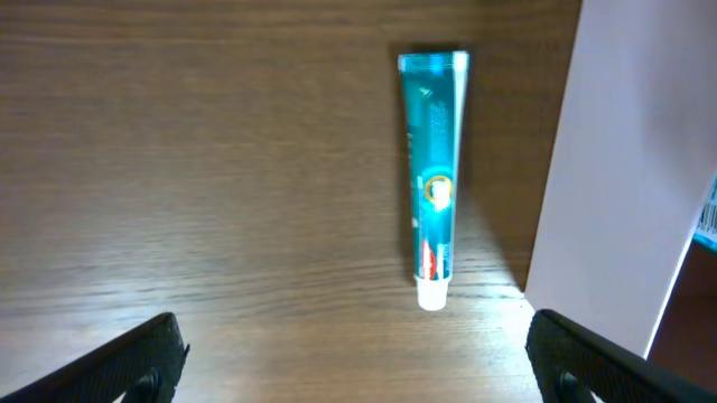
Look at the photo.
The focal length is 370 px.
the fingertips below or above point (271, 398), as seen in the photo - above
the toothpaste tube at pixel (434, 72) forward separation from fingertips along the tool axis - 0.123 m
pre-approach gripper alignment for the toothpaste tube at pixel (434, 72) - right: 0.038 m, up: 0.051 m
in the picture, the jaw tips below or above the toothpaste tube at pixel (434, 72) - below
